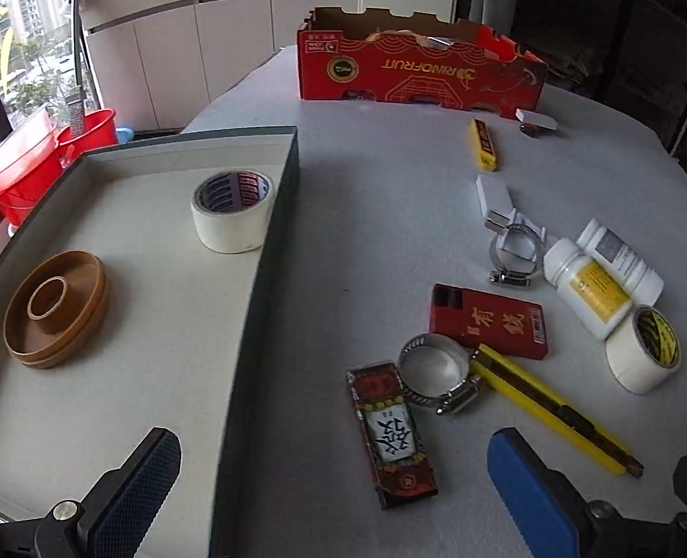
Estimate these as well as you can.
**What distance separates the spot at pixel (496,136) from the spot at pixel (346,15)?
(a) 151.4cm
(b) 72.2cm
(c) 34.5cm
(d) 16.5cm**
c

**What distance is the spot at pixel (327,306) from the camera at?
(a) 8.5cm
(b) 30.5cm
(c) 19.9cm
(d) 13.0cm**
c

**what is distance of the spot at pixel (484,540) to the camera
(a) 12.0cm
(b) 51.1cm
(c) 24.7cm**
a

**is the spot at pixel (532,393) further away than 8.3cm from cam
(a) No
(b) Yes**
b

